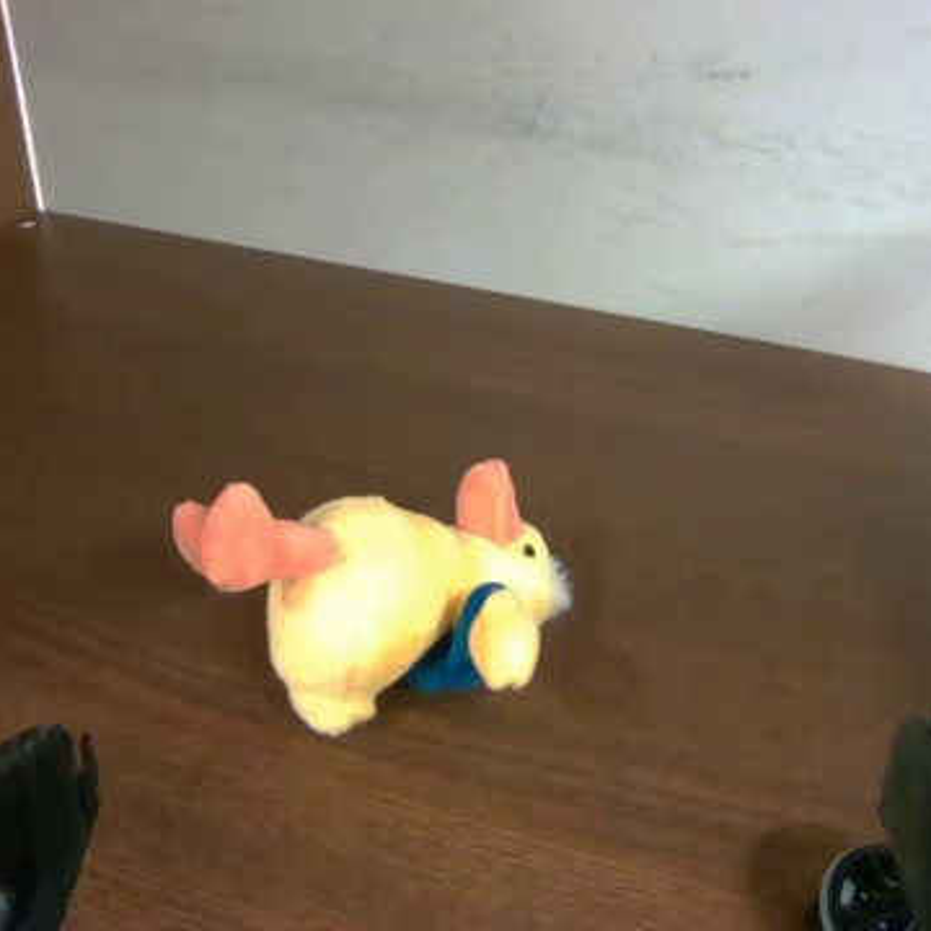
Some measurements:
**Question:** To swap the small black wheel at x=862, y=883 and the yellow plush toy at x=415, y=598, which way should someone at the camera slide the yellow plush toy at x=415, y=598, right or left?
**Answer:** right

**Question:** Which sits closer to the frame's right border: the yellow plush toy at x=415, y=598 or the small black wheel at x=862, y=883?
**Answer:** the small black wheel

